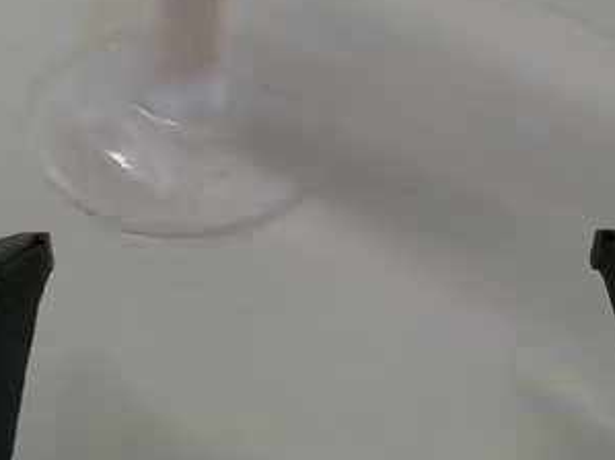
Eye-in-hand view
The straight-line distance between the surface at 210,159 and the surface at 245,278 is 3 cm.
Relative to the camera, the surface at 395,274 sits at a depth of 17 cm.
In camera coordinates, the surface at 245,278 has a depth of 16 cm.
In this photo, of the surface at 235,450 and the surface at 85,239, the one closer to the camera is the surface at 235,450.
From the lens, the surface at 173,54 is about 18 cm away.
From the lens, the surface at 254,116 is about 19 cm away.
